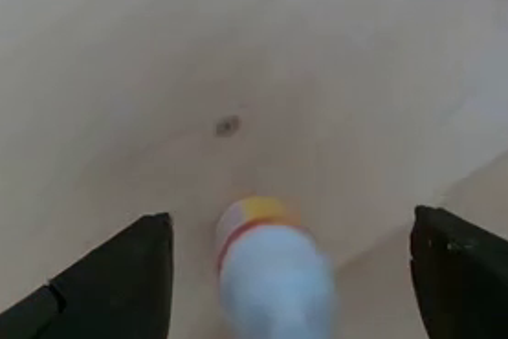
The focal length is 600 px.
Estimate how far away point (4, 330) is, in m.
0.06
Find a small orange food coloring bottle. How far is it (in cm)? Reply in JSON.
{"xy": [265, 279], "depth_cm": 8.8}
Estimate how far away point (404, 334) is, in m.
0.12
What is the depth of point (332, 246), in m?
0.12
